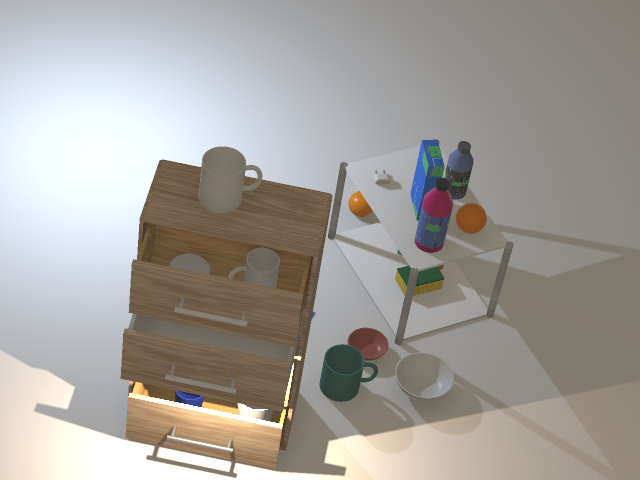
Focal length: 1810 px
camera distance: the sponge seen at <424, 280> less than the mug seen at <260, 267>? Return a boolean.
Answer:
False
For the log: distance between the sponge seen at <424, 280> and the mug seen at <260, 267>?
Answer:
77 centimeters
Please report the distance between the lens and the bottle seen at <459, 170>.
Answer:
420 centimeters
What's the depth of the spot at pixel <67, 359> in this frame?
Answer:
411 centimeters
Depth-wise, the spot at pixel <332, 111> or the spot at pixel <272, 433>: which comes first?
Answer:
The spot at pixel <272, 433>
Of the two, the spot at pixel <269, 51> and the spot at pixel <122, 457>, which one is farther back?
Answer:
The spot at pixel <269, 51>
How far from the camera would you say the spot at pixel <162, 194> is?
Answer:
362 centimeters
Checking: how far is the bottle seen at <459, 170> from the spot at pixel <132, 303>?
Answer:
98 centimeters
